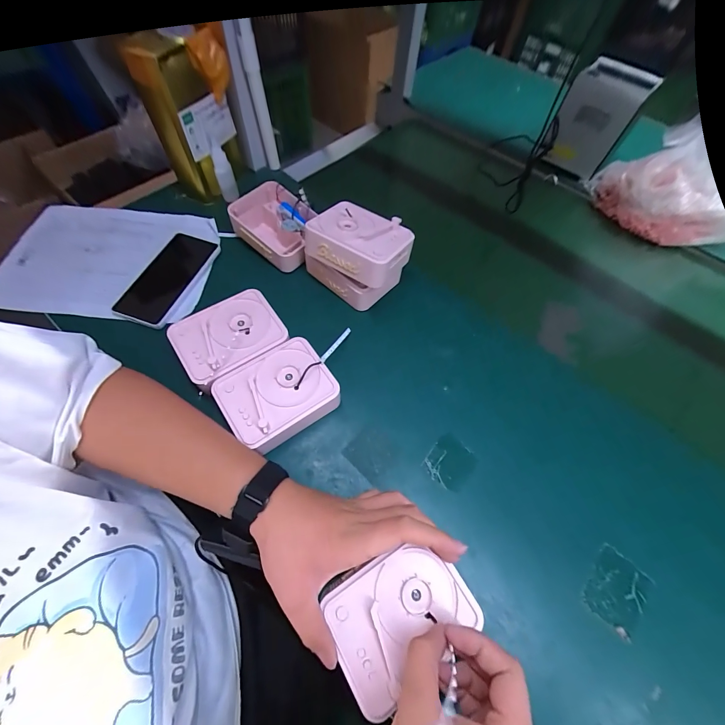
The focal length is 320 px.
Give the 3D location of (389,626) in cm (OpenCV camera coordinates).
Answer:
(2.4, 23.0, 28.1)

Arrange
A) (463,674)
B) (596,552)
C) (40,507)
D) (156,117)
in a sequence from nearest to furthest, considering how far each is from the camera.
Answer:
(40,507)
(463,674)
(596,552)
(156,117)

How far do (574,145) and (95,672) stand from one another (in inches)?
40.09

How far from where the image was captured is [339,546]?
0.889ft

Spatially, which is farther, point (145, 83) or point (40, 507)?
point (145, 83)

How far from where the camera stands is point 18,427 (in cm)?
25.6

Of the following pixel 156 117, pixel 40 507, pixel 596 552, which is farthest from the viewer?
pixel 156 117

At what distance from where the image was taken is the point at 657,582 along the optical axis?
0.344 metres

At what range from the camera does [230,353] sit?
1.271 ft

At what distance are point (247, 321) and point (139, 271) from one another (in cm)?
23.7

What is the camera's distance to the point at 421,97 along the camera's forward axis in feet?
2.619

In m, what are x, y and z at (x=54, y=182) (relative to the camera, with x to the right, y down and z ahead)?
(-0.908, -0.530, 0.952)

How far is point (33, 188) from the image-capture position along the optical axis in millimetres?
1025

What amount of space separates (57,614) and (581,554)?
18.94 inches

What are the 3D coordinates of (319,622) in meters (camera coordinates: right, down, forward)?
(-0.036, 0.215, 0.268)

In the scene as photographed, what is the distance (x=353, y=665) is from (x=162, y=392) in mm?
313

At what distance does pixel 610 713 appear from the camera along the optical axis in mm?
292

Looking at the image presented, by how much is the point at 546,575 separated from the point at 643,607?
3.72 inches

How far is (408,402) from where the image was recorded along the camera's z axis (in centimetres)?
42.2

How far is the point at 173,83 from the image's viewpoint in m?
0.449

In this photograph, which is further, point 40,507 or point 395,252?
point 395,252

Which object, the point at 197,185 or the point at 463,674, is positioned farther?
the point at 197,185

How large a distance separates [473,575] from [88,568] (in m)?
0.354
